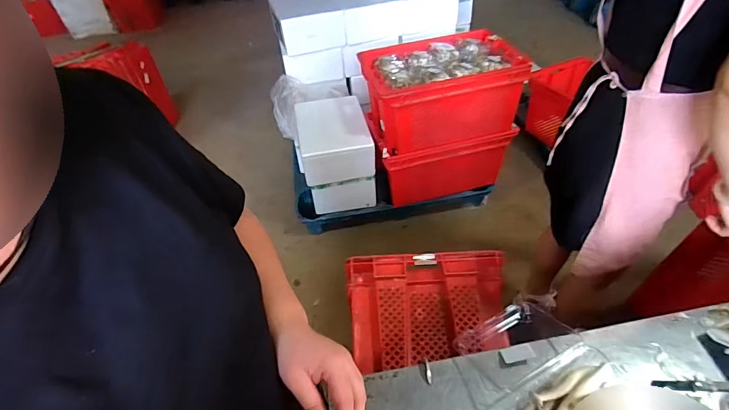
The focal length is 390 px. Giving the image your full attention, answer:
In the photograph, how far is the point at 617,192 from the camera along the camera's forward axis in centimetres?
81.8

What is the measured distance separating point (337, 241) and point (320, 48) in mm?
908

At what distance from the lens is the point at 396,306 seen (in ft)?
3.08

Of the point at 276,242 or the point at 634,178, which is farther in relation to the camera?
the point at 276,242

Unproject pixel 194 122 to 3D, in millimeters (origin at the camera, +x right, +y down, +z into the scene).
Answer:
(-1024, -497, 2395)

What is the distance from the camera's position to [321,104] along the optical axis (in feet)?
5.78

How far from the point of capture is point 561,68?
200.1 cm

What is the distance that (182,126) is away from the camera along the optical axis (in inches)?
92.21

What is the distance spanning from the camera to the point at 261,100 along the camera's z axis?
2.55 m

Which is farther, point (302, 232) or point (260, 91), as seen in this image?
point (260, 91)

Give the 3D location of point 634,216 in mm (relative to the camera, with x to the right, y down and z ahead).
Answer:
(586, 26, 841)

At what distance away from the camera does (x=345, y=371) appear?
0.40m

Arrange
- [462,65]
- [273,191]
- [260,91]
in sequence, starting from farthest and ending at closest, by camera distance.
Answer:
[260,91]
[273,191]
[462,65]

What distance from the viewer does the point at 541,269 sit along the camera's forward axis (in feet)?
4.47

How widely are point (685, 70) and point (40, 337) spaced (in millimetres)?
923

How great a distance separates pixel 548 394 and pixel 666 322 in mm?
285

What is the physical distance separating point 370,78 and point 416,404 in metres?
1.25

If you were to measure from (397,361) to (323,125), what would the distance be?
1.08 m

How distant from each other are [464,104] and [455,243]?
0.72m

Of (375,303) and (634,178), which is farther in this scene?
(375,303)

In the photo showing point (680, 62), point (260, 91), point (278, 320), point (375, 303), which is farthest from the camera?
point (260, 91)

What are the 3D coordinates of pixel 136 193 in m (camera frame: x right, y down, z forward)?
(-0.194, -0.010, 0.339)

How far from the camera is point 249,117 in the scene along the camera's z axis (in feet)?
8.14
